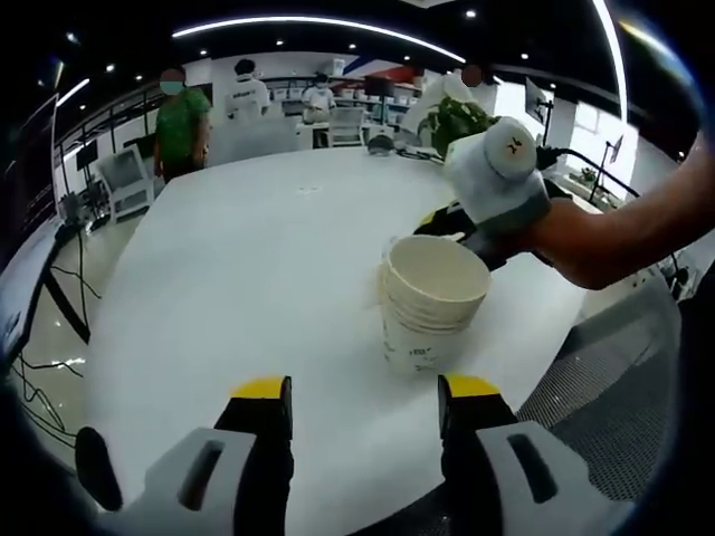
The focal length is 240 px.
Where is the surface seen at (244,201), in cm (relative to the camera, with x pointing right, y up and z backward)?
(-29.3, 16.1, -51.2)

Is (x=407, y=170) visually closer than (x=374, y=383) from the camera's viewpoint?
No

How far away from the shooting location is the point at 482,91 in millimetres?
4050

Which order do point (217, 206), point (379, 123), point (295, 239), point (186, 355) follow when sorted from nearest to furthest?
point (186, 355) < point (295, 239) < point (217, 206) < point (379, 123)

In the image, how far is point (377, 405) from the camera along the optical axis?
0.601 ft

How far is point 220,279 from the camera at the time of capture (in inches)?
11.57

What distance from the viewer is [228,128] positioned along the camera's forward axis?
2.594 feet

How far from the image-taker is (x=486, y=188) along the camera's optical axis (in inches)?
5.71

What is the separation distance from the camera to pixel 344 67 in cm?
366.3

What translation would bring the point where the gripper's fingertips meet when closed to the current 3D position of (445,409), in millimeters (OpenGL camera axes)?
(36, -7, 45)

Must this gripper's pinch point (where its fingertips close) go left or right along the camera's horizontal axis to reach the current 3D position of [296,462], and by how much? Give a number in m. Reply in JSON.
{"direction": "left", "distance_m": 0.051}

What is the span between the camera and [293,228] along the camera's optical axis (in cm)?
41.3

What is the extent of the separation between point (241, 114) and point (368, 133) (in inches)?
68.79

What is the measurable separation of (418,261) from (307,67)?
509.3 cm

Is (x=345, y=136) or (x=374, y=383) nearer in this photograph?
(x=374, y=383)

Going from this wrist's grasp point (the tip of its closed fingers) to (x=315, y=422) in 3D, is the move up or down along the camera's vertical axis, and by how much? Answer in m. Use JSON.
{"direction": "down", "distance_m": 0.081}

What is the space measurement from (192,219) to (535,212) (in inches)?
24.05

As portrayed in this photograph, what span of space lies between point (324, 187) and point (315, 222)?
20.4cm

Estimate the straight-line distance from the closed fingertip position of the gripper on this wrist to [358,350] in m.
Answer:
0.111

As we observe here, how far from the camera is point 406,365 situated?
197 millimetres

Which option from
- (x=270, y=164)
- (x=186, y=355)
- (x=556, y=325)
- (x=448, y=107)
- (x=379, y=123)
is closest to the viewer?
(x=186, y=355)

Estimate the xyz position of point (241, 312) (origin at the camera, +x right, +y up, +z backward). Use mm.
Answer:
(-146, -54, -255)

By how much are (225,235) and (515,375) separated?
1.639 ft

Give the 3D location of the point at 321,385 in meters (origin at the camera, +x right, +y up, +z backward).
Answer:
(-0.039, -0.109, -0.196)

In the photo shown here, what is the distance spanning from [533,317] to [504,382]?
0.128 meters

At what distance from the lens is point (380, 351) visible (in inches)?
9.03

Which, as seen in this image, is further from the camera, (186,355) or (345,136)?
(345,136)
